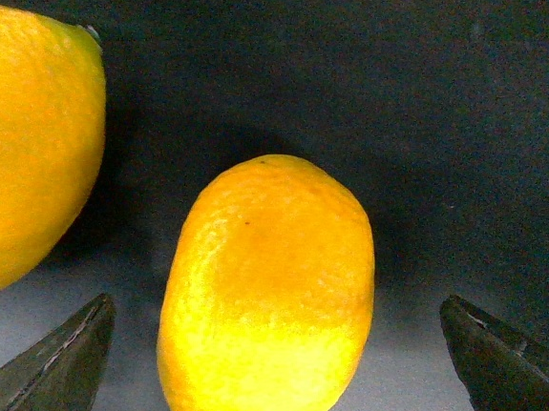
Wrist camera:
Sideways adjustment for the larger yellow-orange fruit?
A. right 58 millimetres
B. left 58 millimetres
-> B
What's the camera's distance to the lemon?
A. 144 millimetres
B. 83 millimetres
-> B
Operator question: how far should I jog the arm left/right and up/down to center on the lemon?
-> left 3 millimetres; up 14 millimetres
